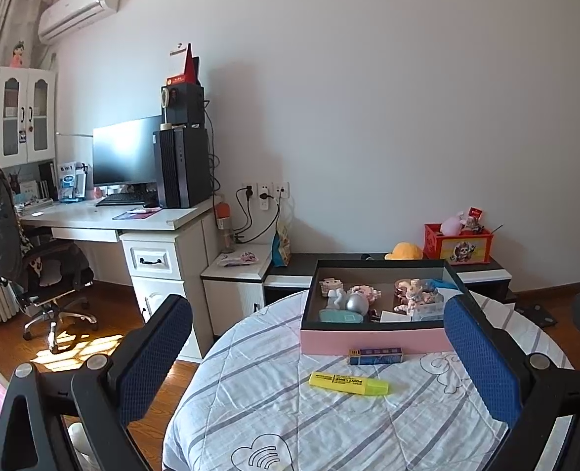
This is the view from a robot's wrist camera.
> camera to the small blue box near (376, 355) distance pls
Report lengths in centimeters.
40.0 centimeters
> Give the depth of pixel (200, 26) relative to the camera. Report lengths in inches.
55.3 inches
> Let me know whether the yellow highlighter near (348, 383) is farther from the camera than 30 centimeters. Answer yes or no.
Yes
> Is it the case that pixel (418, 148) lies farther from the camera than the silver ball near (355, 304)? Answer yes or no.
Yes
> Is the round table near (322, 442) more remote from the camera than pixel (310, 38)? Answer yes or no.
No
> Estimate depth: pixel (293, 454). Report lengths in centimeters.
26.5 centimeters
